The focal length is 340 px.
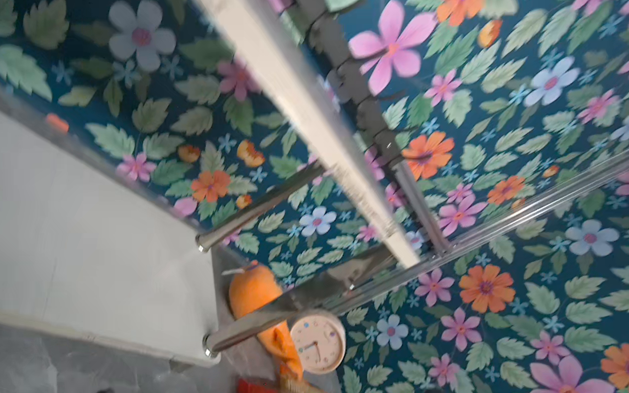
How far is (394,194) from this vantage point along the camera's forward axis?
2.617 ft

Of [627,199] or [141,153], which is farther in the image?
[627,199]

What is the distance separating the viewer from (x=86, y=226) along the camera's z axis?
1.132 feet

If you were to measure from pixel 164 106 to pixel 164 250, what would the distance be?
0.737ft

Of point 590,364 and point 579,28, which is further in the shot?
point 590,364

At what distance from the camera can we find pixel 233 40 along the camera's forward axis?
0.155 m

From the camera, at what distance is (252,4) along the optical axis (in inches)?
6.08

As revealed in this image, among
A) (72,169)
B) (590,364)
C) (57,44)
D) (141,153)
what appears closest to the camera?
(72,169)

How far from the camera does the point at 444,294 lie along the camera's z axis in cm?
94.5

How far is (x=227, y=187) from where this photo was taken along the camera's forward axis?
0.663 metres

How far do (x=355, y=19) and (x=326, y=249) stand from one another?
1.699 feet

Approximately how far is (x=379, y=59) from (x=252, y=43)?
1.495 ft

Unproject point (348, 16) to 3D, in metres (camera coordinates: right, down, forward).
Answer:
(0.046, -0.244, 0.516)

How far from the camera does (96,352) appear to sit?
34.8 cm

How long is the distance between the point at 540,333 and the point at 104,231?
2.947 feet

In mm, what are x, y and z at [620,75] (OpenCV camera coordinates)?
(563, -207, 719)

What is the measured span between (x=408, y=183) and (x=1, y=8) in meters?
0.714

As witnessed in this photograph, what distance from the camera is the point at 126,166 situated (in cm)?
56.5

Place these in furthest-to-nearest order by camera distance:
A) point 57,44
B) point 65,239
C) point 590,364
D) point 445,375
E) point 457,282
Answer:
1. point 457,282
2. point 445,375
3. point 590,364
4. point 57,44
5. point 65,239

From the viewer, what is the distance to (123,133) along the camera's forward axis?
20.87 inches

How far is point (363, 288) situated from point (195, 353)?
70.4 cm

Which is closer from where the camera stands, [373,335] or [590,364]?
[590,364]

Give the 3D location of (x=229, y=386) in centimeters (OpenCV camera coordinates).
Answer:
(-13.8, 28.7, 51.3)
